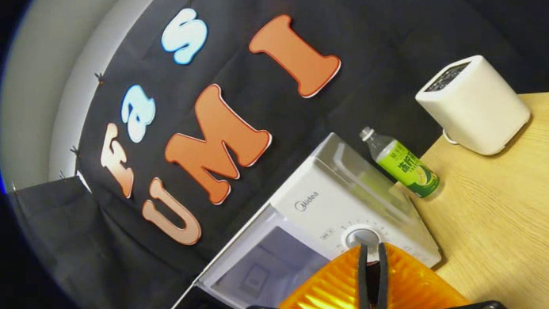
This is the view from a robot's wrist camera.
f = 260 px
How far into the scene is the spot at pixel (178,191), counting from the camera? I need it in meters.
Roughly 0.940 meters from the viewpoint.
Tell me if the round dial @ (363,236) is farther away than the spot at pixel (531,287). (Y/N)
Y
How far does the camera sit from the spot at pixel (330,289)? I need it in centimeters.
It's 9.5 centimeters away.
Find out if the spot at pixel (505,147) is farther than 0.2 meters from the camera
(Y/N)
Y
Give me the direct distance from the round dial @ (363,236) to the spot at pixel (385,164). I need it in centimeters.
Approximately 21.8 centimeters.
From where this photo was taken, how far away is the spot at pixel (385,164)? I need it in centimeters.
Maybe 44.0 centimeters.
